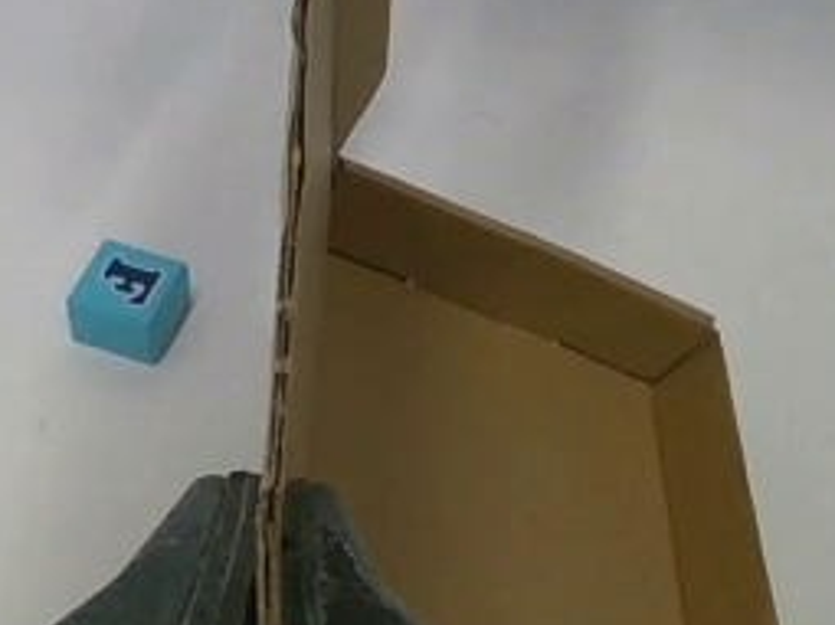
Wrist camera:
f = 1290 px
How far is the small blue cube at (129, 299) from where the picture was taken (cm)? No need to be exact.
39 centimeters
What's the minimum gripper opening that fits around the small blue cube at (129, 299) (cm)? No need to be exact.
4 centimeters
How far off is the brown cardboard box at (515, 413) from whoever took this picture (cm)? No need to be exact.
36 centimeters
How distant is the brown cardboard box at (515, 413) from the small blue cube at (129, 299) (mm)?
122 millimeters
